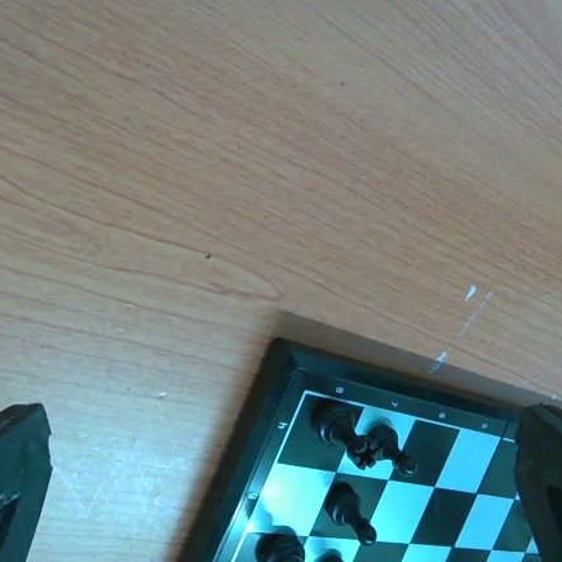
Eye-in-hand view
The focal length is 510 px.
<question>In gripper-forward terms, how far away is the board at x=455, y=510 from the tips? Report lengths in centimeters. Just the number.</question>
<answer>10.9</answer>
<question>What is the separation between the fingertips and the black pawn at x=394, y=455? Report lengths in centimeters. Just the number.</question>
<answer>13.9</answer>
<question>State the up/down offset of the board at x=455, y=510 from the gripper's pointing line in the end effector's frame. Report lengths in centimeters. Just the number. Count down as positive.</question>
<answer>15.8</answer>
<question>For the board at x=455, y=510, what's the left/right correction for the gripper? Report lengths in centimeters. Just the number. Use signs: + is right.</question>
<answer>9.0</answer>
